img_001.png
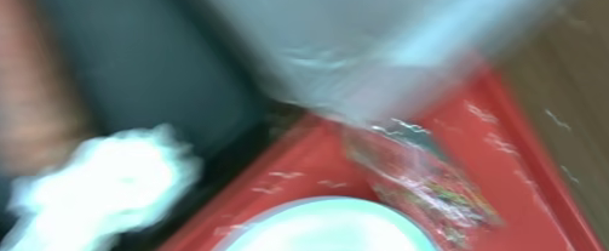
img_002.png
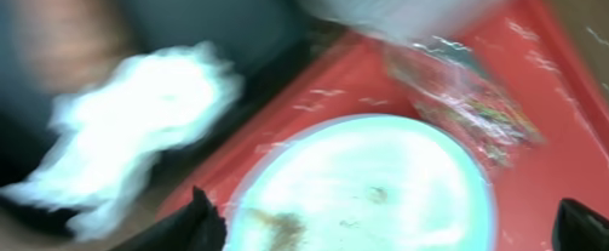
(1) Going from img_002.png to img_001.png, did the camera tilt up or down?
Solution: up
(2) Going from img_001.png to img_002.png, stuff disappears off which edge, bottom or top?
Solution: top
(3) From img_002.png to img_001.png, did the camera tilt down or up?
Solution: up
